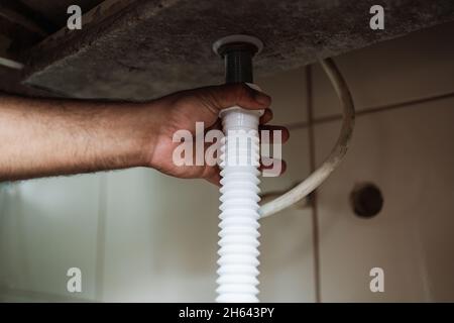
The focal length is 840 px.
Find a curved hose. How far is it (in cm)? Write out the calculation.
Location: (331, 157)
Endpoints: (266, 216), (347, 87)
Span in pixels = √((347 - 266)² + (216 - 87)²) = 152 px
Real span ≈ 18.7 cm
Depth = focal length · real span / span in pixels = 840 · 18.7 / 152 = 103.3 cm
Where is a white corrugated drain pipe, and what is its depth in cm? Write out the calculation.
Location: (248, 175)
Endpoints: (234, 300), (260, 41)
Span in pixels = √((260 - 234)² + (300 - 41)²) = 260 px
Real span ≈ 28.2 cm
Depth = focal length · real span / span in pixels = 840 · 28.2 / 260 = 91.1 cm
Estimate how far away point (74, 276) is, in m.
1.275
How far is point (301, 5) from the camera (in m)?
0.880
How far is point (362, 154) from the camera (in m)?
1.121
